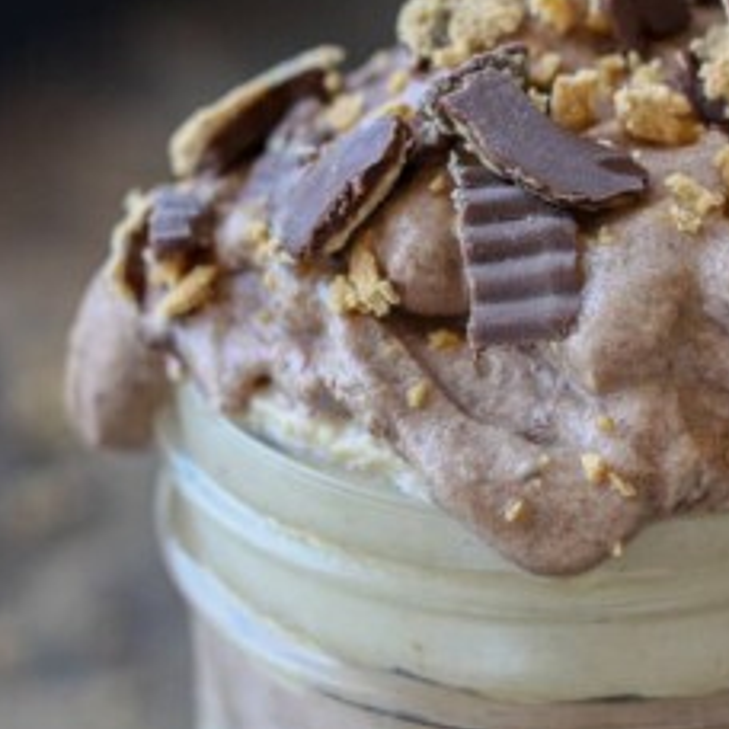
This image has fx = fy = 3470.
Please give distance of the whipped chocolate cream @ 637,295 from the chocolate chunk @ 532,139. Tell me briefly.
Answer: 17 mm or so.
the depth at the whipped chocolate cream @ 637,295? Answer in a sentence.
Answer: The depth is 294 mm.
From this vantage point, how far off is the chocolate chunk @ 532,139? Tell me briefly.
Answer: Roughly 300 mm.
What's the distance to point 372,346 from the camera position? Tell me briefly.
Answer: About 301 mm.
